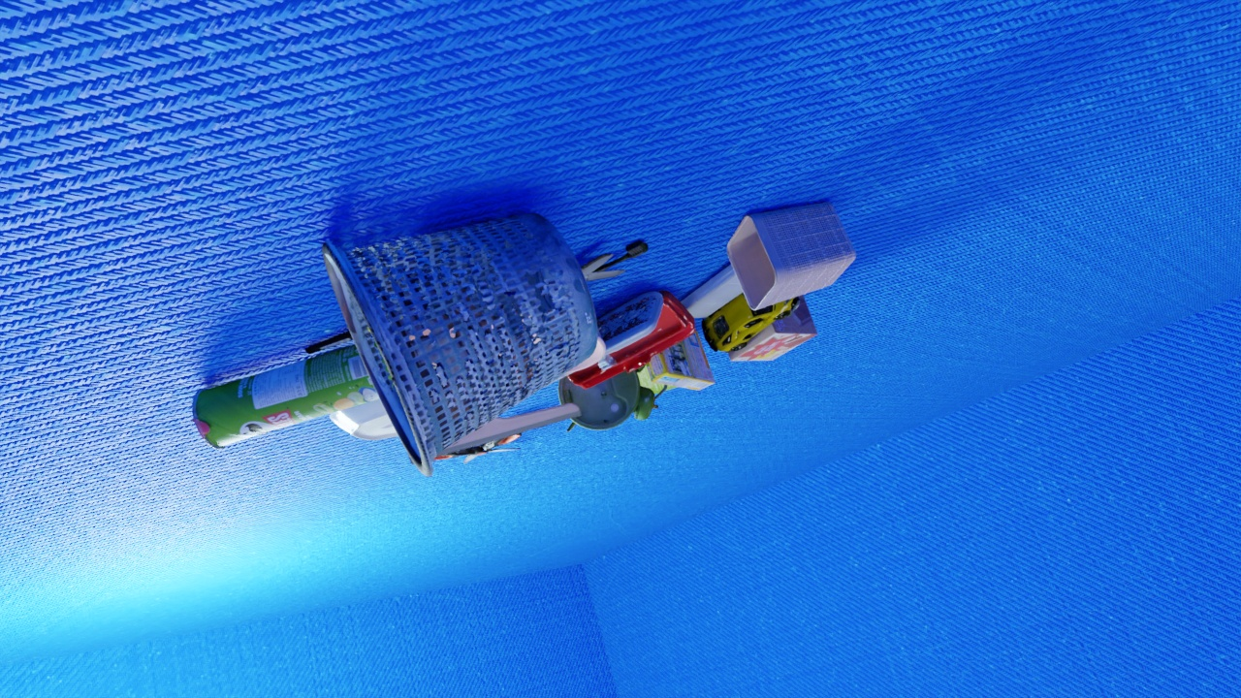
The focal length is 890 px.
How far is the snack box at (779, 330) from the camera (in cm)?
126.0
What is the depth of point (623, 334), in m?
1.10
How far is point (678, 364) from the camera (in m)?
1.24
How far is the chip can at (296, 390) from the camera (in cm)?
100.0
